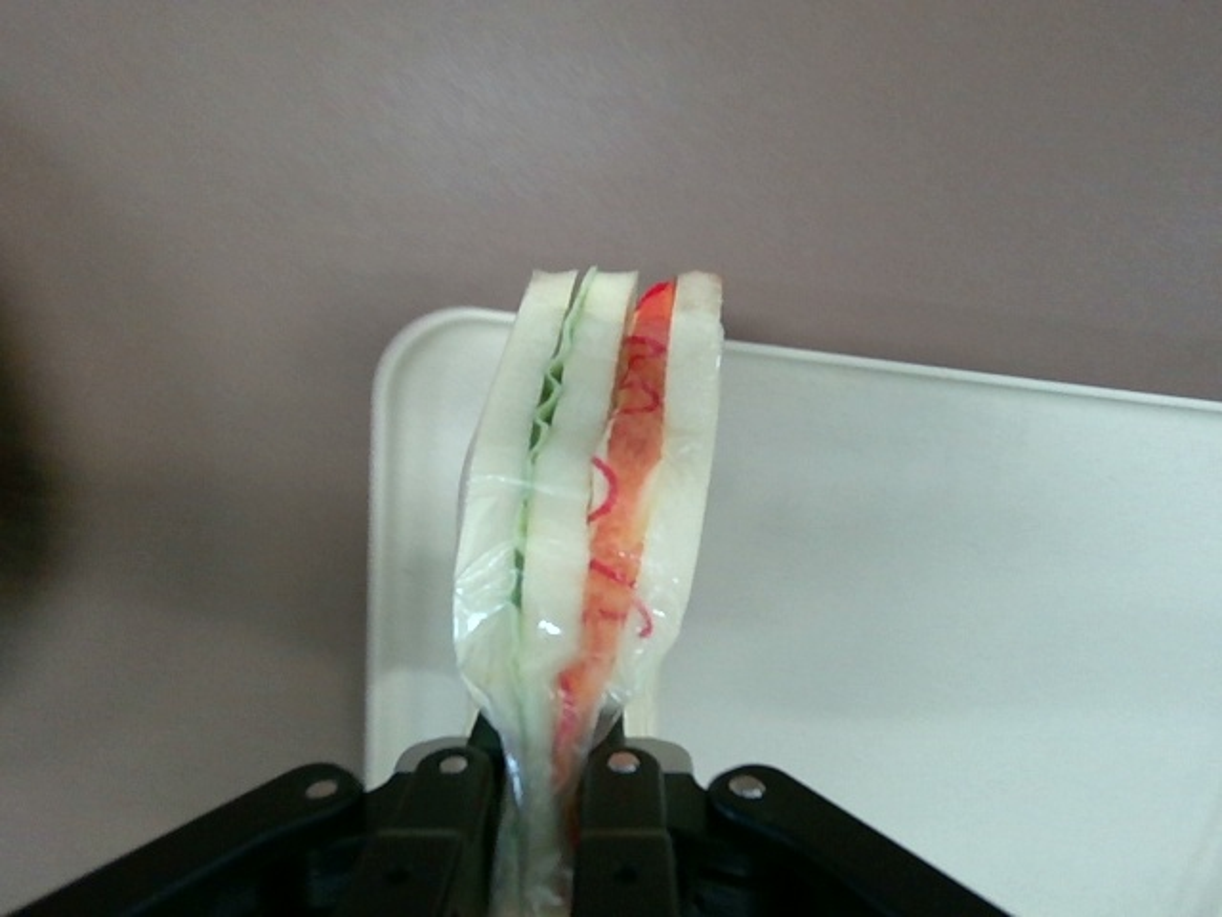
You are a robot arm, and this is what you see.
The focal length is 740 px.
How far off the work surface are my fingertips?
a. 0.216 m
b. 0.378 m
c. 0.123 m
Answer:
c
